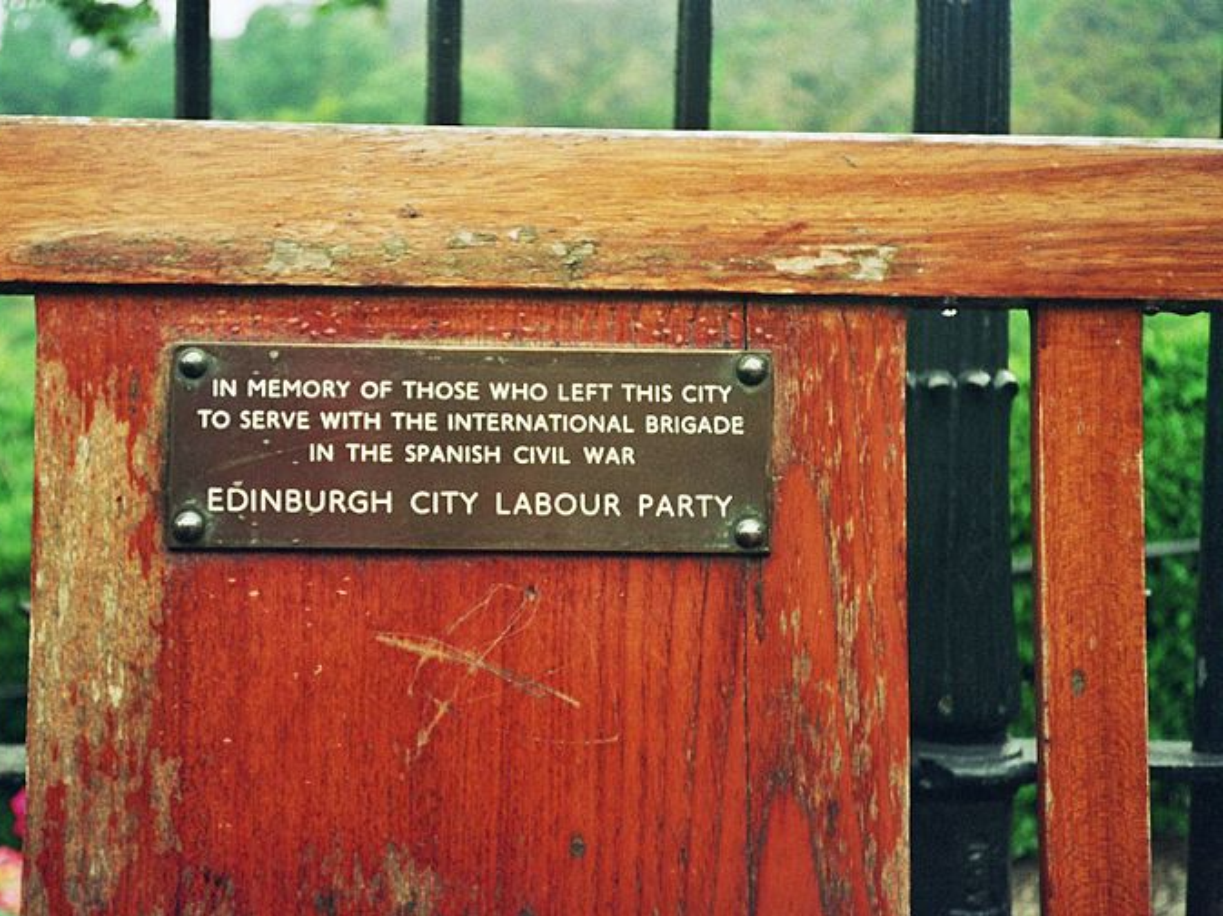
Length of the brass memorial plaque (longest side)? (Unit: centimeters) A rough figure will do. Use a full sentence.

The real-world length of the brass memorial plaque comes to approximately 21 cm.

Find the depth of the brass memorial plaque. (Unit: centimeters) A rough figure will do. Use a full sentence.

The camera's distance to the brass memorial plaque comes out to 70 cm.

